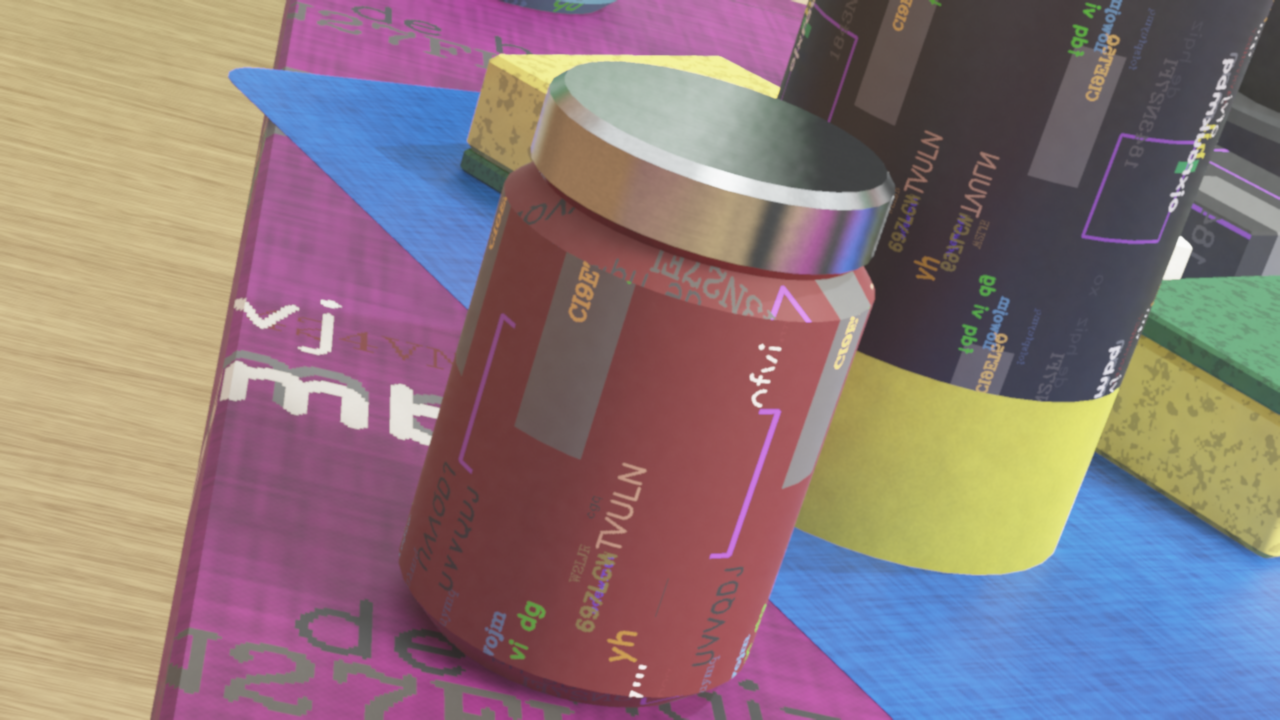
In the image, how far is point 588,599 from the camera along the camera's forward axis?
39.0 cm

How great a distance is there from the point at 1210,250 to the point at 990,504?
26.1cm

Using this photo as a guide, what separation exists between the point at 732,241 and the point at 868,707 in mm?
104

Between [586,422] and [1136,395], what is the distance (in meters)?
0.23

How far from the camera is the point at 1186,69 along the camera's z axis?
18.17 inches

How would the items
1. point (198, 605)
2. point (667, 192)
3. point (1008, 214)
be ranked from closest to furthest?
point (667, 192) < point (198, 605) < point (1008, 214)

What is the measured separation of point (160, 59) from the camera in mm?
3185

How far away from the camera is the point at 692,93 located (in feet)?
1.33

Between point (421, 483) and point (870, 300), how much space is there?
0.269ft

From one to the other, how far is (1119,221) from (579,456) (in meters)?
0.14

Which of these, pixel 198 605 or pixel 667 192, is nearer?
pixel 667 192

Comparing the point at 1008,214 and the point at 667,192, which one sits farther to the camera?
the point at 1008,214

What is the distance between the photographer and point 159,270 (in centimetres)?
253.4

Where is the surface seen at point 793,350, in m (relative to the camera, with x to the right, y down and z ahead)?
(0.024, -0.001, 0.380)

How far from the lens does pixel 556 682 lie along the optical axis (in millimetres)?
396

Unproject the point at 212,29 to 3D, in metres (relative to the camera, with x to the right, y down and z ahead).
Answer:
(-0.591, -0.457, 3.376)

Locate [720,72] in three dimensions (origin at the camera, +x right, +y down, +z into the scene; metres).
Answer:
(0.023, -0.080, 0.683)

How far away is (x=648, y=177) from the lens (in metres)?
0.37

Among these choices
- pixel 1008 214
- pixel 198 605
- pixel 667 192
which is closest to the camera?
pixel 667 192

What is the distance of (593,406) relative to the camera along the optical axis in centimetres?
38.0

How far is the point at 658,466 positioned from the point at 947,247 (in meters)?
0.11

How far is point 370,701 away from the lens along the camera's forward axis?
38.6cm

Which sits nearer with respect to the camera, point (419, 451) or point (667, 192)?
point (667, 192)
